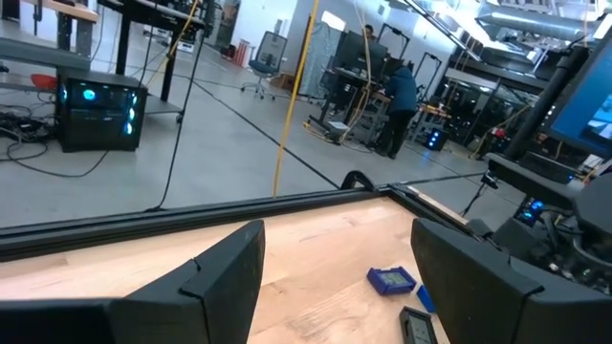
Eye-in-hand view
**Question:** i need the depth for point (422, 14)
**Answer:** 5141 mm

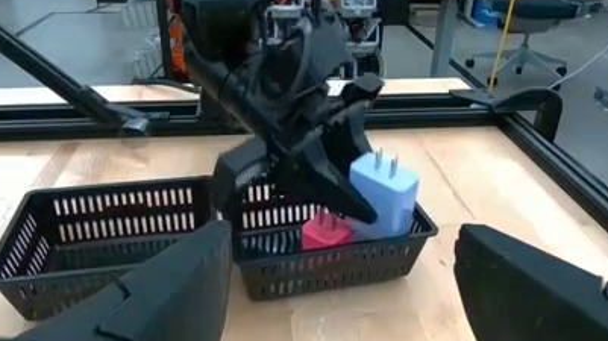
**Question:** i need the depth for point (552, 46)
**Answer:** 3568 mm

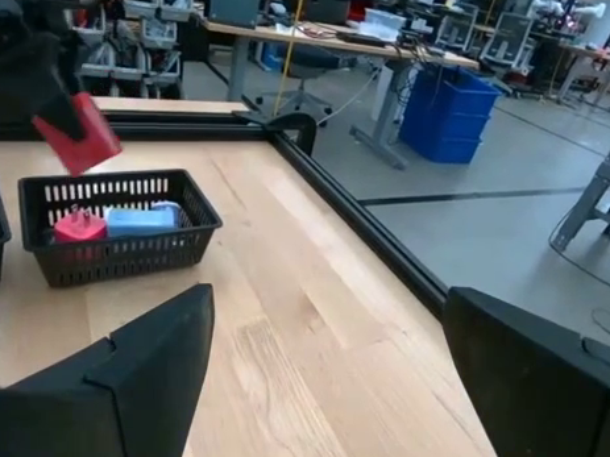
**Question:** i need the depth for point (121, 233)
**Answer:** 353 mm

